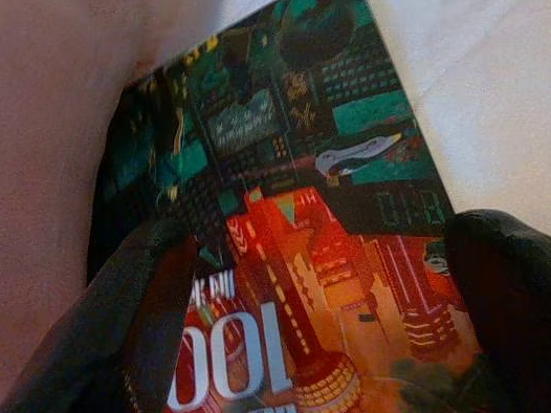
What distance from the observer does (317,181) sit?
131 mm

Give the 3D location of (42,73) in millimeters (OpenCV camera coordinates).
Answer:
(-69, -39, 129)

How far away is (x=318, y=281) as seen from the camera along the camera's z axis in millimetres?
119

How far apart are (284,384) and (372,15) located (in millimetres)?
123

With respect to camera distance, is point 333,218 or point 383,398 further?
point 333,218

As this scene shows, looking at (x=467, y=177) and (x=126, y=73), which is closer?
(x=467, y=177)

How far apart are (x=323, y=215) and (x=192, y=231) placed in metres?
0.047

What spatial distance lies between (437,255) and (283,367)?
5.1 cm

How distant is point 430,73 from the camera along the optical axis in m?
0.129

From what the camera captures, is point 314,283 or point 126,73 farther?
point 126,73

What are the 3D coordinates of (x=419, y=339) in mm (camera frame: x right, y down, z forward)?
(35, 32, 102)

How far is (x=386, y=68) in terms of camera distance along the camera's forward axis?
13.6cm

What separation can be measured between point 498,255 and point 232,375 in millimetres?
80

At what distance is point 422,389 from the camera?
0.321 ft

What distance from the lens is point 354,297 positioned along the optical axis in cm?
11.3

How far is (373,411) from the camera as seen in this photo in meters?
0.101

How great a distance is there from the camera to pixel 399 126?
0.127m
